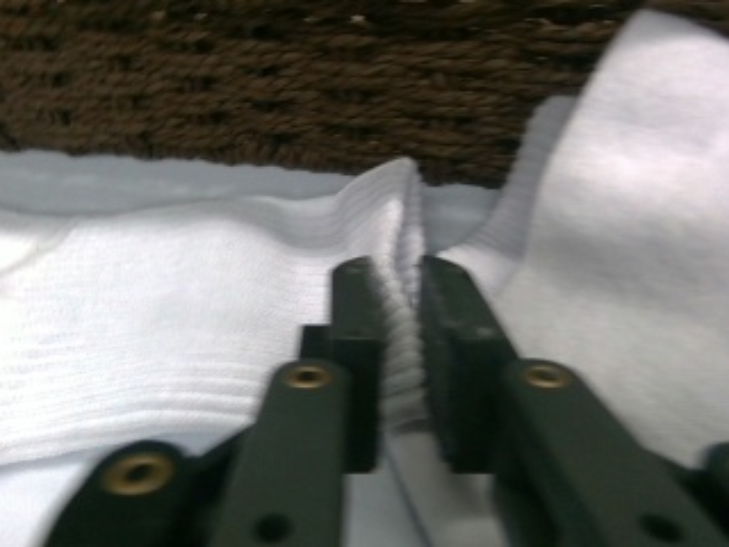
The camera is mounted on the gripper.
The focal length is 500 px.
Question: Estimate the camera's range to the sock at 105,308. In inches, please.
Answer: 4.1

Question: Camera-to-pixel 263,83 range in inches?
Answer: 5.5

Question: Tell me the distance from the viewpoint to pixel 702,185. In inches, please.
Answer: 3.6

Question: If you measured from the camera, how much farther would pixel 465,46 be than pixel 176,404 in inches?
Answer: 1.2

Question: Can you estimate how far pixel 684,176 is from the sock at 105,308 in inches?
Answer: 4.6

